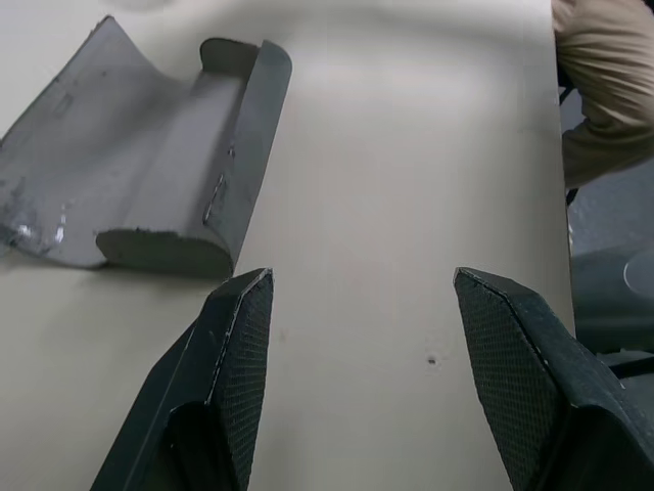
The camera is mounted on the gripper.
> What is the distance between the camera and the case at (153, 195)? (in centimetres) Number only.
21.1
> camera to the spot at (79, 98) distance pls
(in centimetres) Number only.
20.0
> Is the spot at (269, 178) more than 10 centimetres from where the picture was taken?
Yes
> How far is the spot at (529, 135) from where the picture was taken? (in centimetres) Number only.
24.3
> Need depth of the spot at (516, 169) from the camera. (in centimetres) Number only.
22.6
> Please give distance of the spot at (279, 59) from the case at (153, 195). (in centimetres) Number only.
10.2
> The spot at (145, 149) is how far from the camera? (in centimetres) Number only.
23.1
